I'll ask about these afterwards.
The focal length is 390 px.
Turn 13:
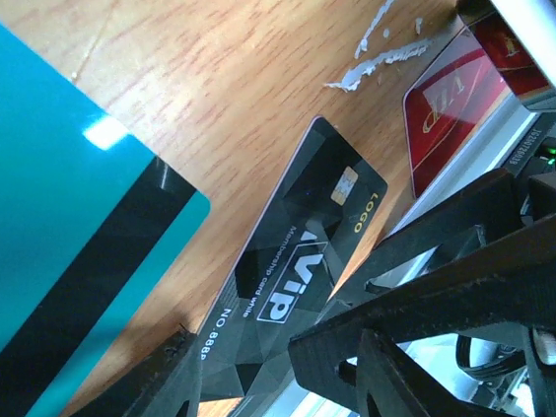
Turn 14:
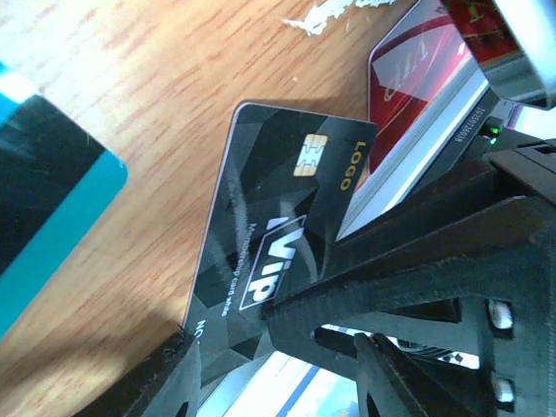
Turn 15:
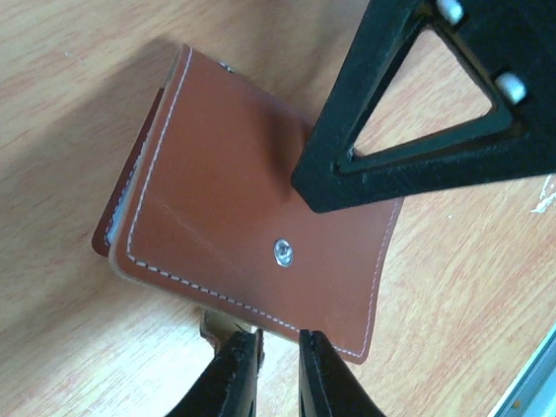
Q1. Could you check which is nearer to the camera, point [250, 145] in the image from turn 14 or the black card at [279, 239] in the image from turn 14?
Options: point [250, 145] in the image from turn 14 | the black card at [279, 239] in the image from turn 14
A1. point [250, 145] in the image from turn 14

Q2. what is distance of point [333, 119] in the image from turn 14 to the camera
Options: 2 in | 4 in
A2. 4 in

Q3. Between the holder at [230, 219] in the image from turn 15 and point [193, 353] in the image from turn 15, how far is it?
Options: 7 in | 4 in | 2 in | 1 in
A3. 2 in

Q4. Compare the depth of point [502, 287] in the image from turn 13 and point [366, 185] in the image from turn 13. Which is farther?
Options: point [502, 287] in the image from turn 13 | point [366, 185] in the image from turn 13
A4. point [366, 185] in the image from turn 13

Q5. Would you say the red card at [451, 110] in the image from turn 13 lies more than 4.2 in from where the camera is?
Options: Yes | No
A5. Yes

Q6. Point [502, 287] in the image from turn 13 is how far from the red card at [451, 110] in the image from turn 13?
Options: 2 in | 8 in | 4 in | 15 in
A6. 4 in

